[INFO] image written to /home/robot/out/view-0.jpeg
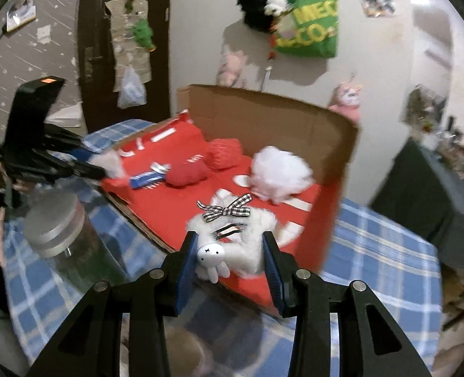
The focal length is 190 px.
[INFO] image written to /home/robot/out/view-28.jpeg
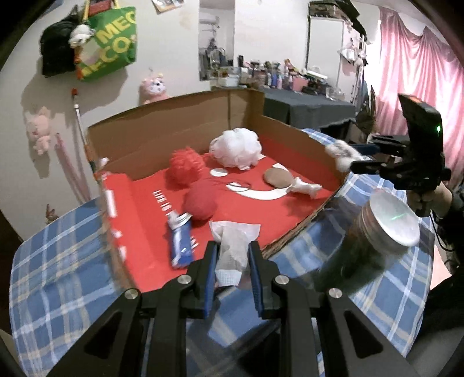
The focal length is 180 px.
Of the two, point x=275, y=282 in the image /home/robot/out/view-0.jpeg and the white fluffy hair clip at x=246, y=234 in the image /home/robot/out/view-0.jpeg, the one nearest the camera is point x=275, y=282 in the image /home/robot/out/view-0.jpeg.
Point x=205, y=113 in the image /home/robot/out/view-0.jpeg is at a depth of 40.6 centimetres.
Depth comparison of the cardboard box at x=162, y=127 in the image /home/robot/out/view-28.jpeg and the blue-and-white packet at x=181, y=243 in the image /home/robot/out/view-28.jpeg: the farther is the cardboard box.
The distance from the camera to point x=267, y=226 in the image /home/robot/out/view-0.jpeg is 12.1 centimetres.
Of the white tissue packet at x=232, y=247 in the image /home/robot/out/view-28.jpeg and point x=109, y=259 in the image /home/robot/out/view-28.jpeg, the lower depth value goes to the white tissue packet at x=232, y=247 in the image /home/robot/out/view-28.jpeg.
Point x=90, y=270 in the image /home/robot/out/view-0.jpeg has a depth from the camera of 11.2 centimetres.
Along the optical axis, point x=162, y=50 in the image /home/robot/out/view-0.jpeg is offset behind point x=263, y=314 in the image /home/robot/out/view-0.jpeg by 108.3 centimetres.
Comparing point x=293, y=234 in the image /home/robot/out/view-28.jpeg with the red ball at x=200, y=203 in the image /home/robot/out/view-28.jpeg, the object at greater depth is the red ball at x=200, y=203 in the image /home/robot/out/view-28.jpeg.
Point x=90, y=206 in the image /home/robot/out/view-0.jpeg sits 26.2 centimetres from the camera.
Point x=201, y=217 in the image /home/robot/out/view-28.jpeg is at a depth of 22.8 centimetres.
